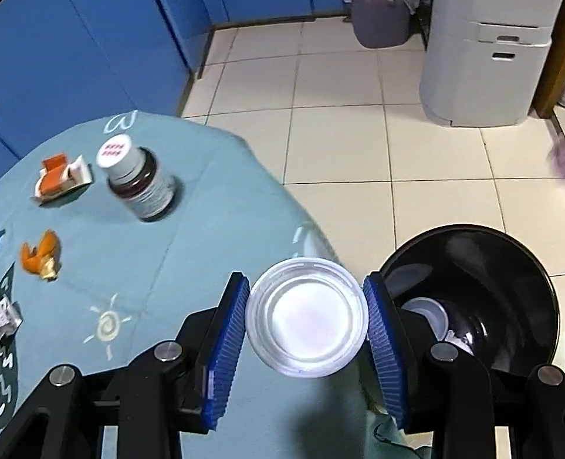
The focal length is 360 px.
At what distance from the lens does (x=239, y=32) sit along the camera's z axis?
141.9 centimetres

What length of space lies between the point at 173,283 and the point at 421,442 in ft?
2.247

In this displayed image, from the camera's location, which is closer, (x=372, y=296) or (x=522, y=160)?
(x=372, y=296)

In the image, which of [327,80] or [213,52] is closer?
[327,80]

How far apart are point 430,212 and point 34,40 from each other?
3.343 ft

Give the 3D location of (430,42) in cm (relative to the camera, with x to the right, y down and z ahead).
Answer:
(41.5, -52.2, 85.9)

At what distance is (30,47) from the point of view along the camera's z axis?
0.530 m

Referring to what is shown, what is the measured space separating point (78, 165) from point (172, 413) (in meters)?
0.325

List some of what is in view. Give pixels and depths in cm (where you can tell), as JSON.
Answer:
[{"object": "teal table", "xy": [213, 233], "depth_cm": 26.7}, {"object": "brown jar", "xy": [139, 183], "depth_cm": 24.7}, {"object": "clear plastic cup", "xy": [306, 324]}, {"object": "white cabinet", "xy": [494, 16], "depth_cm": 63.0}, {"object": "orange wrapper", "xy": [41, 261], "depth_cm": 27.4}, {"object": "orange-white packet", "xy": [61, 179], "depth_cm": 29.9}]

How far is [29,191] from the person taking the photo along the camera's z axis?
13.75 inches

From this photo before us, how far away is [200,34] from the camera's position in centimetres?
131.5

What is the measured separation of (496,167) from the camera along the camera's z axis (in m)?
0.893

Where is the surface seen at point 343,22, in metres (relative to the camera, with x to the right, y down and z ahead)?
(0.247, -0.863, 1.320)

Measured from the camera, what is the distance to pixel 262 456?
7.43 inches

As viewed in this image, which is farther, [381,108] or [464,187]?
[381,108]

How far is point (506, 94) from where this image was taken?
84.1cm

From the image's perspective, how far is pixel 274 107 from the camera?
1.152 metres

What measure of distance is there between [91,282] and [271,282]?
21.7 cm
